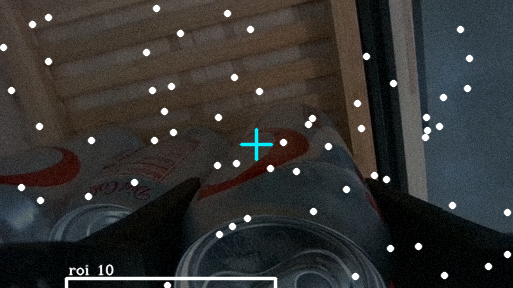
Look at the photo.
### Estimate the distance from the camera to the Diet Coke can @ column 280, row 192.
Approximately 7.1 cm.

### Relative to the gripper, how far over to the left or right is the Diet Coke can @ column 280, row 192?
0.5 cm to the left.

